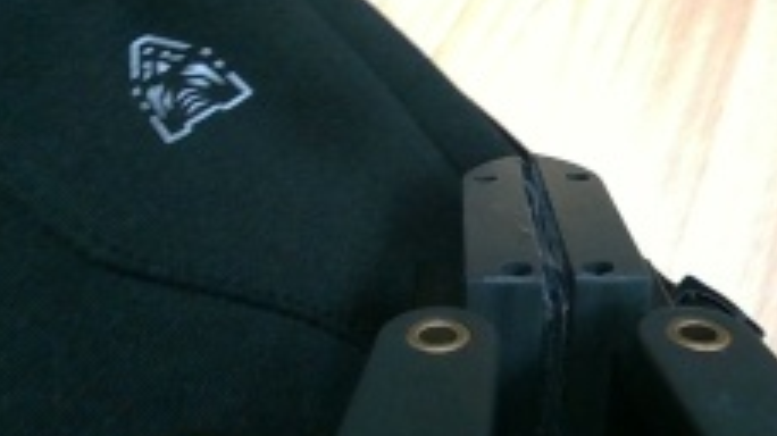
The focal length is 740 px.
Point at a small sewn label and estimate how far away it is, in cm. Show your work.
Pixel: (189, 86)
Edges: (136, 102), (215, 55)
Size in the image = sqrt((215 - 136)^2 + (102 - 55)^2) = 92 px
Physical size: about 1.3 cm
Distance from the camera = focal length * physical size / size in the image = 740 * 1.3 / 92 = 10.5 cm
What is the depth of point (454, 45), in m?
0.132
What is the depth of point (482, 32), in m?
0.135
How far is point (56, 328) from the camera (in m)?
0.086
